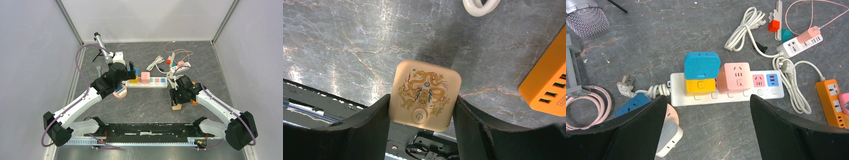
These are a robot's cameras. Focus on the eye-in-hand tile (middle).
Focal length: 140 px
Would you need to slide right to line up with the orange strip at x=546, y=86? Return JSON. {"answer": true}
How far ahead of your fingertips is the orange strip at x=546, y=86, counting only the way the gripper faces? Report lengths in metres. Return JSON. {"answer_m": 0.006}
